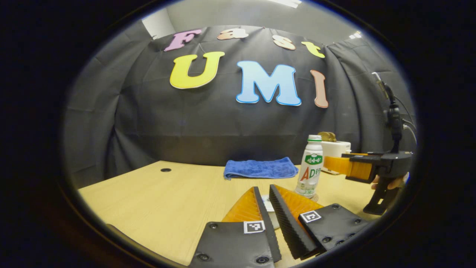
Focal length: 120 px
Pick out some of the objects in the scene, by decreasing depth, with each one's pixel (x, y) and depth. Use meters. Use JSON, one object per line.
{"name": "blue letter M", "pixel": [282, 76], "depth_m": 0.638}
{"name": "yellow letter U", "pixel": [179, 78], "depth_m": 0.601}
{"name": "blue towel", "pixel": [283, 168], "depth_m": 0.522}
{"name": "white plastic bottle", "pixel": [312, 160], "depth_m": 0.253}

